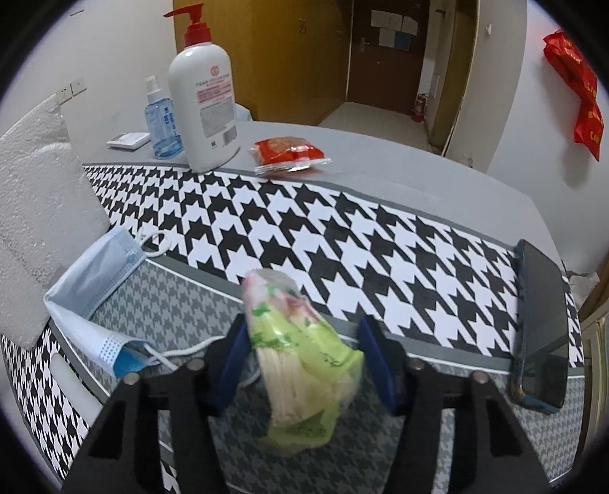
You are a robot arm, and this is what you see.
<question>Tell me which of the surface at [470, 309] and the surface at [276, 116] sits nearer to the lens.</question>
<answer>the surface at [470, 309]</answer>
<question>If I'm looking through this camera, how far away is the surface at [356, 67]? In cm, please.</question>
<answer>about 248.4 centimetres</answer>
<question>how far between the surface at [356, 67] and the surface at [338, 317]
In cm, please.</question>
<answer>about 374.0 centimetres</answer>
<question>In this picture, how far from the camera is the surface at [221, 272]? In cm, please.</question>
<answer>about 15.3 centimetres</answer>
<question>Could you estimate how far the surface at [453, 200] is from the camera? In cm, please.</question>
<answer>about 21.0 centimetres</answer>
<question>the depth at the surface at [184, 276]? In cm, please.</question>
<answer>about 15.0 centimetres</answer>
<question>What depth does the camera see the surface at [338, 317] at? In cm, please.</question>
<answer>about 13.4 centimetres</answer>
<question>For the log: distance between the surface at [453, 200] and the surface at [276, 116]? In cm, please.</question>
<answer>about 151.6 centimetres</answer>
